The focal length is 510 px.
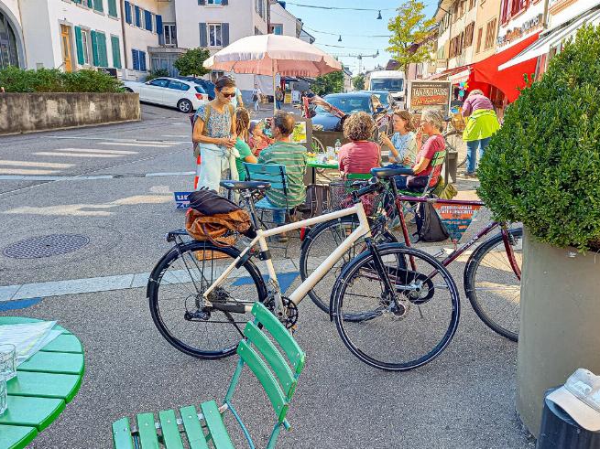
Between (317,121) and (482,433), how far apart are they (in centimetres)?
1177

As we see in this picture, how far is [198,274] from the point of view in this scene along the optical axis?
11.1ft

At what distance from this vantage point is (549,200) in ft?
7.29

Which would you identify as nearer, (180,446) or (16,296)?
(180,446)

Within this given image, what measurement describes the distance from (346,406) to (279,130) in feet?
11.3

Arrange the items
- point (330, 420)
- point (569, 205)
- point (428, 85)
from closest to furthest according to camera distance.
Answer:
1. point (569, 205)
2. point (330, 420)
3. point (428, 85)

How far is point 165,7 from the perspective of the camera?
40.2 meters

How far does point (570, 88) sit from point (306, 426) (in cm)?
215

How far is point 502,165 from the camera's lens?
2429 millimetres

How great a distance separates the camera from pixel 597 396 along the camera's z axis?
1938mm

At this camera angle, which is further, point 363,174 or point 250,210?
point 363,174

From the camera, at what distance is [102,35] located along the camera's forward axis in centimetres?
2884

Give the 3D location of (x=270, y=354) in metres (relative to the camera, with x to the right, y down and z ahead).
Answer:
(-0.11, 0.48, 1.90)

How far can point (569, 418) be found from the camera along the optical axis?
1.96 metres

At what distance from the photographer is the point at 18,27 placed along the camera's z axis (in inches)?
907

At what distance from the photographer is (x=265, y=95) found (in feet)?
132

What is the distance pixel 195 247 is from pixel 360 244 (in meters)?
1.11

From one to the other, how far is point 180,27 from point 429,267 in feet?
134

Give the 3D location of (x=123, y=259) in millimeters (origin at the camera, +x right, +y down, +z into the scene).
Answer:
(-1870, 368, 5439)

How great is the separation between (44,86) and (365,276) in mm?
17109

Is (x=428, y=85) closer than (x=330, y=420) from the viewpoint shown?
No

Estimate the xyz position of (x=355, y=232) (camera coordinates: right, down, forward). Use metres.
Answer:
(0.36, 0.05, 3.32)

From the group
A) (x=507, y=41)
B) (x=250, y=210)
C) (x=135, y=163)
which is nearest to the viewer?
(x=250, y=210)
